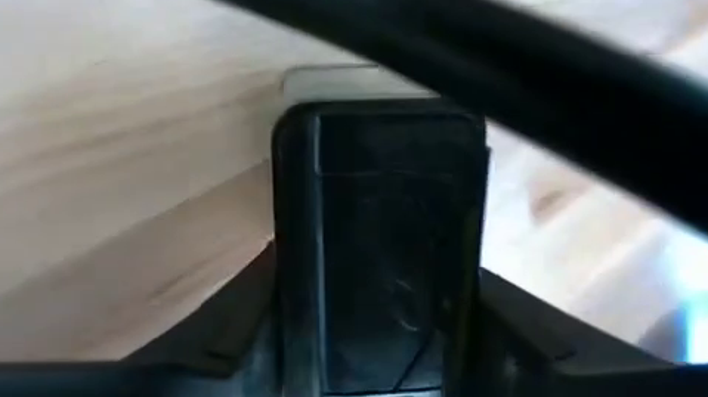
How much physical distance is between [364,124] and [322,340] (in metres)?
0.038

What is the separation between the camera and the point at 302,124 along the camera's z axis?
2.95 inches

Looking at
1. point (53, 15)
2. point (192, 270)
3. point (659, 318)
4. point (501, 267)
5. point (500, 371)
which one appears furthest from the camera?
point (659, 318)

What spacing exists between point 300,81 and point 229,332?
0.307ft

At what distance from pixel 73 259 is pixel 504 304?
0.111 meters

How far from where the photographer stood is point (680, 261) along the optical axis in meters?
0.300

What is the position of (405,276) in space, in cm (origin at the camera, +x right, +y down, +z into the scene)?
(0.9, 1.3, 8.2)

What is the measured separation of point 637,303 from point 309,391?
0.865 ft

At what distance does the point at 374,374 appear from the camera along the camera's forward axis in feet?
0.281

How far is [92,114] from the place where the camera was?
11.8cm

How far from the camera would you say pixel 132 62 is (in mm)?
119

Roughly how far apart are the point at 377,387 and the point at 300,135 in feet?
0.153

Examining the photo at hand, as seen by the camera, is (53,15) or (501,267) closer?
(53,15)

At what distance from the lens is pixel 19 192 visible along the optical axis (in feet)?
0.373

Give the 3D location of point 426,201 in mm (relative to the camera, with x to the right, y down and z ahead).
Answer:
(12, 0, 80)

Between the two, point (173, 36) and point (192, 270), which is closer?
point (173, 36)

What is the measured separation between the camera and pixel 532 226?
22.1 centimetres

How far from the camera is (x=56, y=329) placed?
0.418 feet

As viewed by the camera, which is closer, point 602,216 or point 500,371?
point 500,371

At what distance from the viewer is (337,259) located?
0.263 ft

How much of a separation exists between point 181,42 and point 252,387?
0.312ft

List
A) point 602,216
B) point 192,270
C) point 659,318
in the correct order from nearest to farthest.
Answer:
point 192,270 < point 602,216 < point 659,318

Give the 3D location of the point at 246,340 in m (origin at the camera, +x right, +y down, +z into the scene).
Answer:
(-0.015, 0.019, 0.064)
